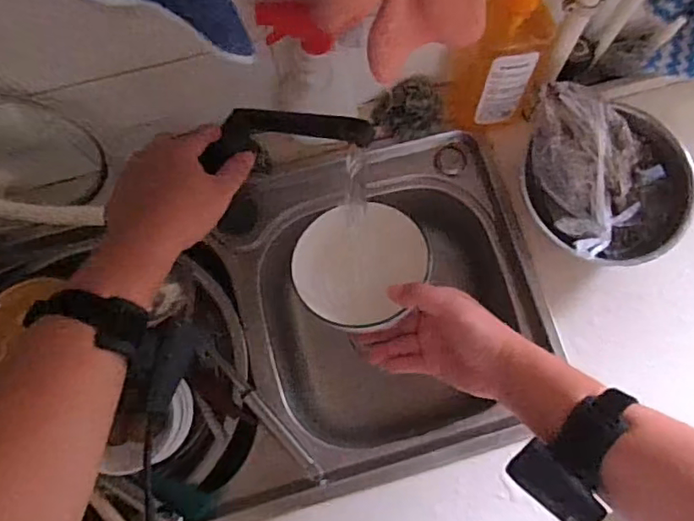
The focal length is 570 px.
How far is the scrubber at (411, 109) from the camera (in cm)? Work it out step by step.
Edge pixels: (370, 110), (444, 110)
True size ≈ 9.6 cm
Size in the image = 444 - 370 = 74 px
Distance = focal length * true size / size in the image = 570 * 9.6 / 74 = 73.9 cm
